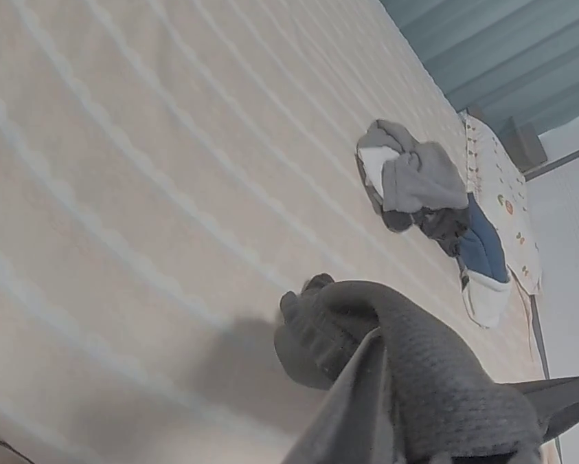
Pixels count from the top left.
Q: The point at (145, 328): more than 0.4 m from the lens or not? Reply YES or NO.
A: NO.
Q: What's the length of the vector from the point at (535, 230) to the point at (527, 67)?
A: The Euclidean distance from the point at (535, 230) to the point at (527, 67) measures 0.83 m.
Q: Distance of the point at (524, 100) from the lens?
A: The point at (524, 100) appears at a camera distance of 1.44 m.
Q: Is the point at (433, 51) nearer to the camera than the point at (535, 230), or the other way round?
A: Looking at the point at (535, 230) and the point at (433, 51), what sits nearer the lens is the point at (535, 230).
